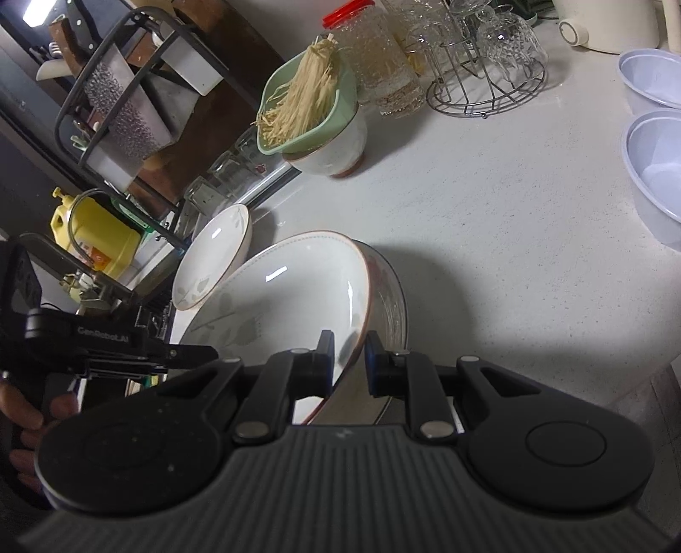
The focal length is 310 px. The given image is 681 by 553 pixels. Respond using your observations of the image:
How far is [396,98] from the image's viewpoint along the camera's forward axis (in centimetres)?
37.9

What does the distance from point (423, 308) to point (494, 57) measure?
26.9 centimetres

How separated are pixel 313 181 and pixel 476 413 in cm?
40.7

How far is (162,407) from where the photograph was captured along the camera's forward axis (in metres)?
0.056

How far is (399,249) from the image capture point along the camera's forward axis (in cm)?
27.7

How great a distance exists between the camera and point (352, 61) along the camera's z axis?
345 millimetres

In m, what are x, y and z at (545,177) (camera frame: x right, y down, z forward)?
(0.170, -0.071, 0.222)

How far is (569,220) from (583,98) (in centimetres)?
17.4

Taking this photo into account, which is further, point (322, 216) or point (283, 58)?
point (283, 58)

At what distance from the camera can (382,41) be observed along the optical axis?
337 mm

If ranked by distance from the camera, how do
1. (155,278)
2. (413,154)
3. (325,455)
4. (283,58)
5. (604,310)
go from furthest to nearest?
1. (155,278)
2. (283,58)
3. (413,154)
4. (604,310)
5. (325,455)

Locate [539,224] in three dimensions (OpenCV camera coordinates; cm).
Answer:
(14.8, -2.8, 20.7)

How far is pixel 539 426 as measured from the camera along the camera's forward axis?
4.9cm

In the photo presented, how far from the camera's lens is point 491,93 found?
12.46 inches

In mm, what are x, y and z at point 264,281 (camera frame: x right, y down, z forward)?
(-61, 16, 233)

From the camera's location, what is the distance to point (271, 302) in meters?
0.229

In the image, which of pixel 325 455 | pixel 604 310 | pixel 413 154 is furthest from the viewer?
pixel 413 154

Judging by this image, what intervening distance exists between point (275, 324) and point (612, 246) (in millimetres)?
252

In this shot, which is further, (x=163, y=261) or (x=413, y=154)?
(x=163, y=261)

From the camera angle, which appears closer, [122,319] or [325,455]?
[325,455]

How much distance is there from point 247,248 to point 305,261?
20.6 centimetres

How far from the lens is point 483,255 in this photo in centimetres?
22.4

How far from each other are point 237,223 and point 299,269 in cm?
29.6
